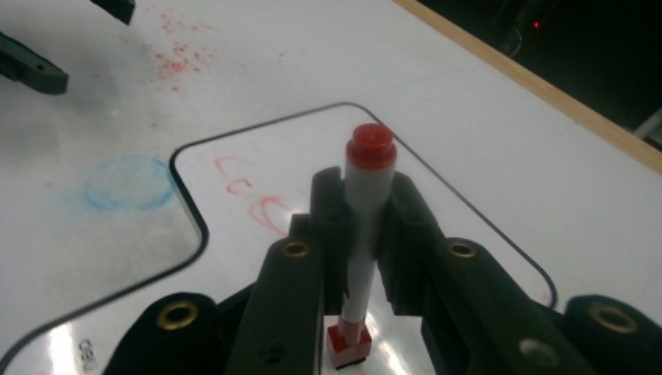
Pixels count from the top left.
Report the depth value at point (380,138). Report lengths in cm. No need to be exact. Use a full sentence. The range from the camera to point (380,138) is 8 cm.
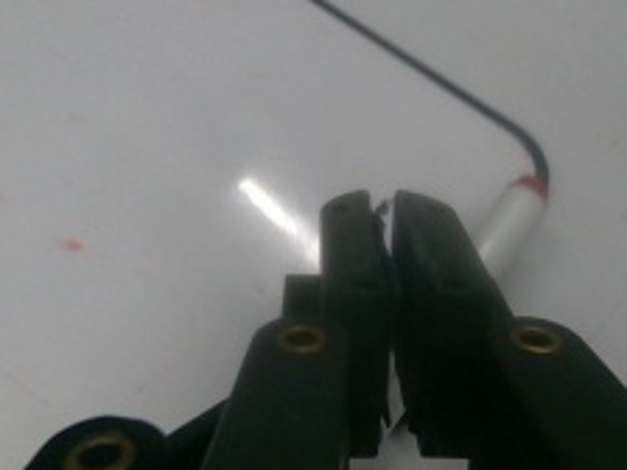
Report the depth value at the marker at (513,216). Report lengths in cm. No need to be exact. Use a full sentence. The range from the camera to the marker at (513,216) is 15 cm.
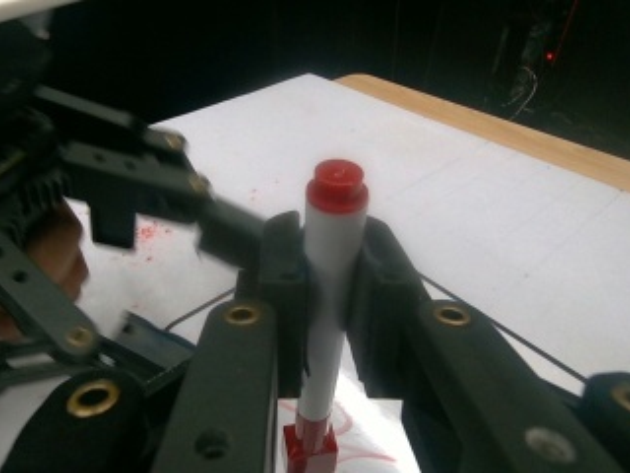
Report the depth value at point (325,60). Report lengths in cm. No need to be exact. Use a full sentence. The range from the camera to point (325,60) is 148 cm.
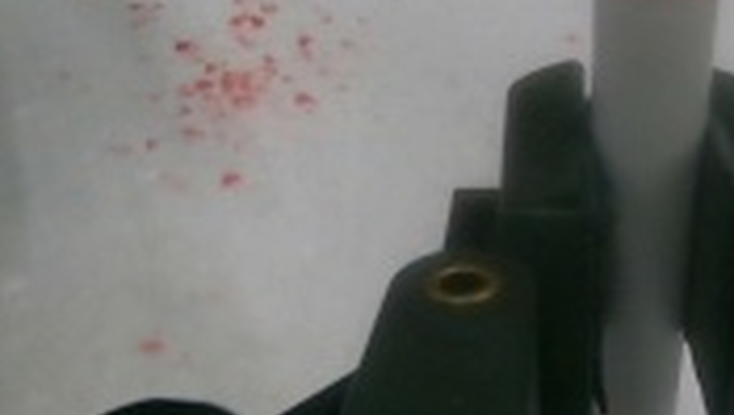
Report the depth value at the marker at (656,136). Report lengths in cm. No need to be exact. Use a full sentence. The range from the camera to the marker at (656,136) is 8 cm.
